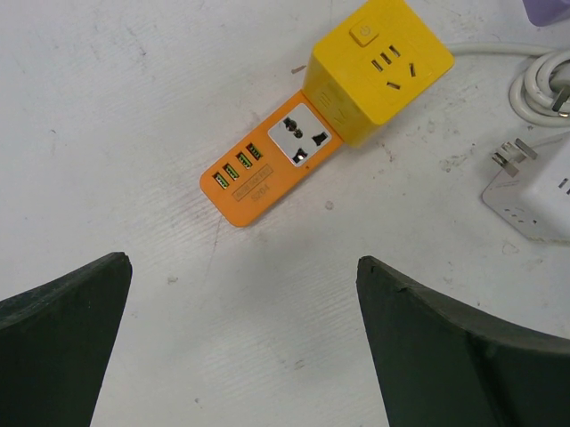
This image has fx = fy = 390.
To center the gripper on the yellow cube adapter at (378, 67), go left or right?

right

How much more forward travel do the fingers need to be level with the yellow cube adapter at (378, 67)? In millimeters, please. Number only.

116

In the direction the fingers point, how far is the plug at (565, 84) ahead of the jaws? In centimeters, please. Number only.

16.7

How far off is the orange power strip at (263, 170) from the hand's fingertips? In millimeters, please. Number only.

134

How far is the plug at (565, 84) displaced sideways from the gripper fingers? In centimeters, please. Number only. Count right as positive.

22.5

